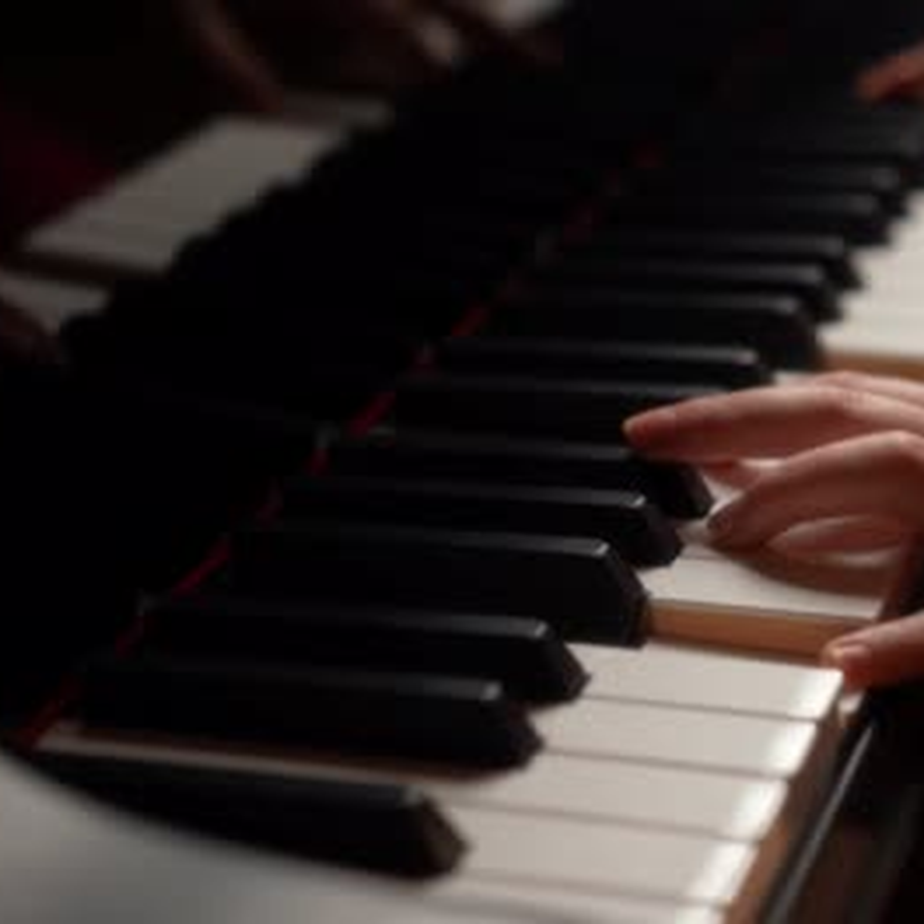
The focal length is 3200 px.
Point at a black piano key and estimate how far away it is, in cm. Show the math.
Location: (313, 708)
Edges: (82, 691), (533, 729)
Apparent size = √((533 - 82)² + (729 - 691)²) = 453 px
Real size ≈ 8.8 cm
Depth = focal length · real size / apparent size = 3200 · 8.8 / 453 = 62.2 cm
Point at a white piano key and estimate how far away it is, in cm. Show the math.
Location: (509, 785)
Edges: (47, 743), (782, 806)
Apparent size = √((782 - 47)² + (806 - 743)²) = 738 px
Real size ≈ 13.8 cm
Depth = focal length · real size / apparent size = 3200 · 13.8 / 738 = 59.8 cm
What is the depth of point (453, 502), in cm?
68.9
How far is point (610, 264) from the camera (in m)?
0.829
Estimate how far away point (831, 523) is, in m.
0.689
